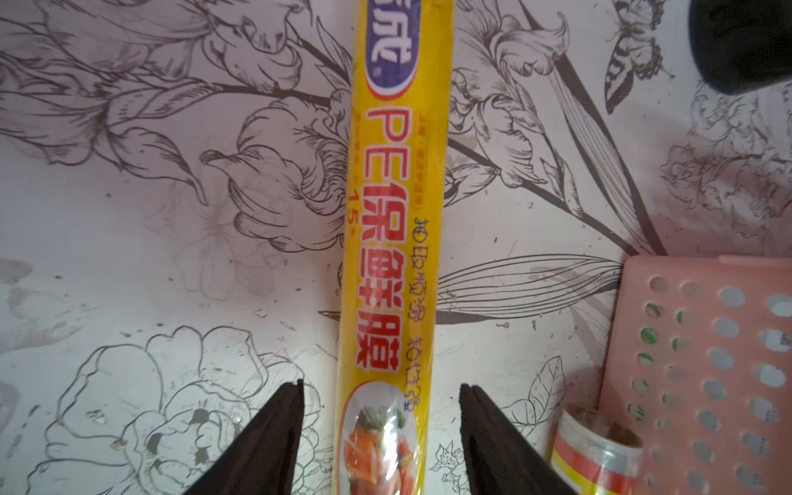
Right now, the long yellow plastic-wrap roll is 11.5cm from the gripper tips.
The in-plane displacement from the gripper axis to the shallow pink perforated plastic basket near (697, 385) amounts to 16.5cm right and 4.0cm down.
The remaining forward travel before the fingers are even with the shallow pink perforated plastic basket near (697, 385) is 3.6cm.
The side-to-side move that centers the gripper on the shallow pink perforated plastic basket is 16.5cm right.
